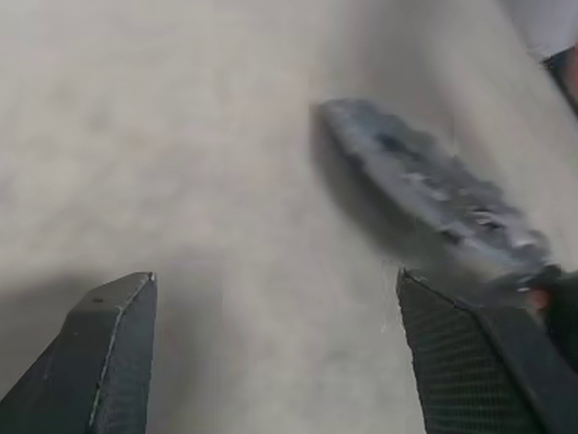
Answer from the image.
Prompt: What depth would a depth sensor at the camera report for pixel (542, 292)? Measure in millimeters. Answer in JSON.
Response: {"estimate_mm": 204}

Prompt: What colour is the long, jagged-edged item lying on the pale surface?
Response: Grey

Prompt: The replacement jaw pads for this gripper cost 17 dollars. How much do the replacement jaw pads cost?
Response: 17 dollars

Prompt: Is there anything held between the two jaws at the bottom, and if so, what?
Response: Nothing visible

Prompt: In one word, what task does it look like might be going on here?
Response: Grasping

